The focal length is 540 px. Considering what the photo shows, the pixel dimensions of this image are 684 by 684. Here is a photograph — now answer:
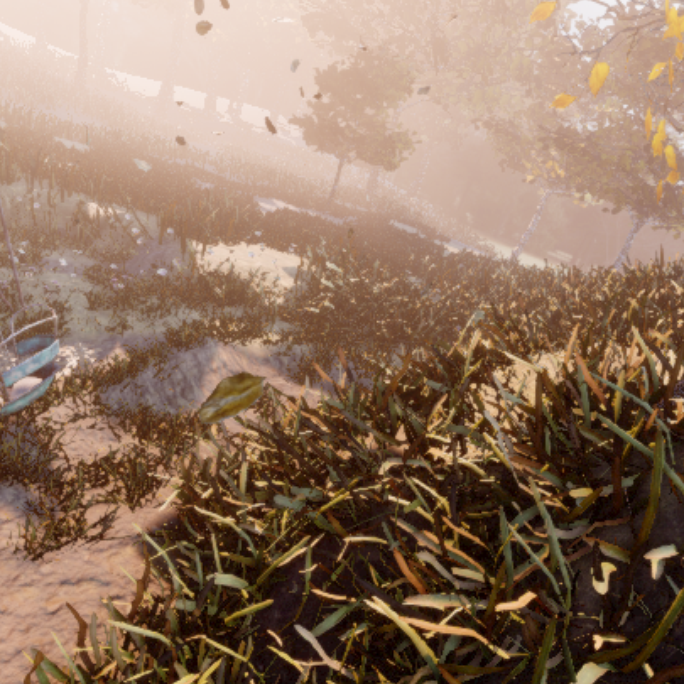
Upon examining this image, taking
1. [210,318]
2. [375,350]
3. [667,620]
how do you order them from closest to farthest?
[667,620] → [210,318] → [375,350]

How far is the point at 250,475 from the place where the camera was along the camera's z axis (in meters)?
7.64

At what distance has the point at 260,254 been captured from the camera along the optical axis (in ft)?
60.4

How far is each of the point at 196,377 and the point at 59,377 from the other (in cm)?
267

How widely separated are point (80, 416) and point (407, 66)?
30.1m

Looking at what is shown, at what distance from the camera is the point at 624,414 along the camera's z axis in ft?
12.1

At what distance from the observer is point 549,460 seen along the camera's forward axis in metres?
4.30

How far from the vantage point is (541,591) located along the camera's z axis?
3.20 m

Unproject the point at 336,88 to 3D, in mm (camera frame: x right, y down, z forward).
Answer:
(-338, -13854, 31991)

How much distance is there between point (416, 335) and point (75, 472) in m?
10.0

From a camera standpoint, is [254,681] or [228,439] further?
[228,439]

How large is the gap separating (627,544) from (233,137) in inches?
2998

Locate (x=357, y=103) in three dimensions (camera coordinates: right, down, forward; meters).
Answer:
(0.78, -12.77, 31.32)

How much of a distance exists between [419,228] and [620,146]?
14.9 meters

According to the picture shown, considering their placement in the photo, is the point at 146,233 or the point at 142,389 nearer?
the point at 142,389

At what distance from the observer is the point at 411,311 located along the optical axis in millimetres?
16686

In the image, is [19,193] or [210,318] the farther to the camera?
[19,193]

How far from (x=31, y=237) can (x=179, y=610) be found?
14399mm

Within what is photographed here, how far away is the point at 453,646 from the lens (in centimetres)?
389

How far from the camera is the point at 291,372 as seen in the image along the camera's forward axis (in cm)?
1305

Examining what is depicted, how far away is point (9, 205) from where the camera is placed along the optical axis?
16.9 meters

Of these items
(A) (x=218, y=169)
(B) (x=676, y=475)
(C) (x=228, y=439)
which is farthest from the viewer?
(A) (x=218, y=169)

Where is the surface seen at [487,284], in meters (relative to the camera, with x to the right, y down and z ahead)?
(5.71, -2.14, 21.93)
